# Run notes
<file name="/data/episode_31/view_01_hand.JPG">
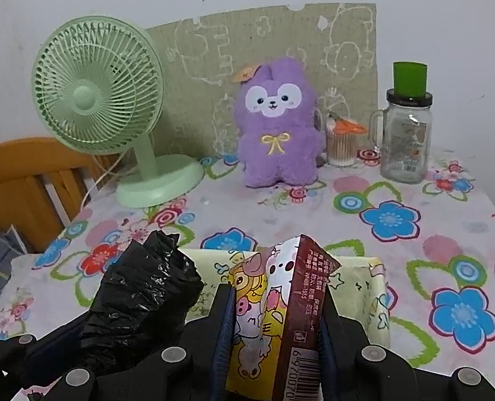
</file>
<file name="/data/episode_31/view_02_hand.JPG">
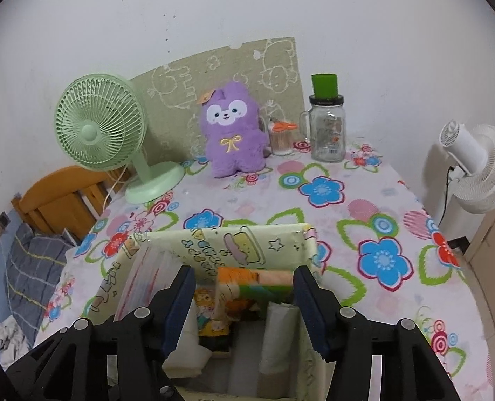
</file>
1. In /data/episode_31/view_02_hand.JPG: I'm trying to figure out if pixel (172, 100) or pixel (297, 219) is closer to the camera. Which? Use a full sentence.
Between pixel (172, 100) and pixel (297, 219), the one closer to the camera is pixel (297, 219).
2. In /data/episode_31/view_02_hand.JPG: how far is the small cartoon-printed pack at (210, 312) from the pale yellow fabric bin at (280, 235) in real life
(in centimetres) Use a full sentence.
The segment joining the pale yellow fabric bin at (280, 235) and the small cartoon-printed pack at (210, 312) has a length of 10.7 centimeters.
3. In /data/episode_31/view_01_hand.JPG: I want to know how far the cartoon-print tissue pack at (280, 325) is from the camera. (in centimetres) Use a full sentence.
The distance between the lens and the cartoon-print tissue pack at (280, 325) is 9.0 centimeters.
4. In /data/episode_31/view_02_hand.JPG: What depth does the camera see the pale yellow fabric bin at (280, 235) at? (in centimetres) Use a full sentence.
The z-distance from the camera to the pale yellow fabric bin at (280, 235) is 18.9 centimeters.
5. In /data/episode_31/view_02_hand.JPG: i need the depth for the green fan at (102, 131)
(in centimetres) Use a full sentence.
The z-distance from the camera to the green fan at (102, 131) is 32.7 centimeters.
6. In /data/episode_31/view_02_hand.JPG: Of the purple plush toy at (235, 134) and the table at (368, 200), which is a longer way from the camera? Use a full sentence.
Between the purple plush toy at (235, 134) and the table at (368, 200), the greater distance from the camera belongs to the purple plush toy.
